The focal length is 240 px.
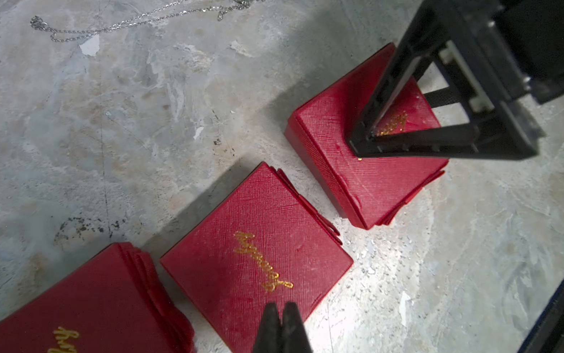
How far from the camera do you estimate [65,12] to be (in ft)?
0.649

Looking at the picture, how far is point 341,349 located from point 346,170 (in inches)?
4.78

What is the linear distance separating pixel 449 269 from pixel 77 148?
30.3 centimetres

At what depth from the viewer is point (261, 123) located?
0.660ft

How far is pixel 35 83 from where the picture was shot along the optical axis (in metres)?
0.184

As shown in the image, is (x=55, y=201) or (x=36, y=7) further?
(x=36, y=7)

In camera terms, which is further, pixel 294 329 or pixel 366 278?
pixel 366 278

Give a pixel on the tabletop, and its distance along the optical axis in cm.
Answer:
(125,121), 18.7 cm

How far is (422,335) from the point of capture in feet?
0.607

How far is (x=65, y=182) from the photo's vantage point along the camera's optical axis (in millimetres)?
173

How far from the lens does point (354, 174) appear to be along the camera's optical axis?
0.515 ft

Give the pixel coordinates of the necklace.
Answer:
[147, 14]

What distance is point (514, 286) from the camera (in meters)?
0.202

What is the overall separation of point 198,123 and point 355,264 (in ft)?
0.533

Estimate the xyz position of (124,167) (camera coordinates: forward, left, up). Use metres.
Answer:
(0.180, 0.119, 0.006)

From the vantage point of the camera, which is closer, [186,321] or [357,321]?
[186,321]

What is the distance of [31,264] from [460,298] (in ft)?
1.030

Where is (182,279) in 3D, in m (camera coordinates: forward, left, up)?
(0.140, 0.058, -0.055)

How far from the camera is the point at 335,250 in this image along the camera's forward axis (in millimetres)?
154
